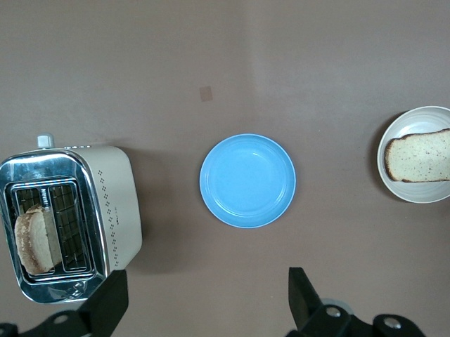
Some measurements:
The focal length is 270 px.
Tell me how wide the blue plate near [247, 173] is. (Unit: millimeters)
About 200 millimeters.
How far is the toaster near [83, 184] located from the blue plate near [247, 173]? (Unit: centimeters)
About 31.1 centimeters.
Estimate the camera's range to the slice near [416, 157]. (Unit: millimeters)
About 555 millimeters.
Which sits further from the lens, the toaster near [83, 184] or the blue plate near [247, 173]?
The blue plate.
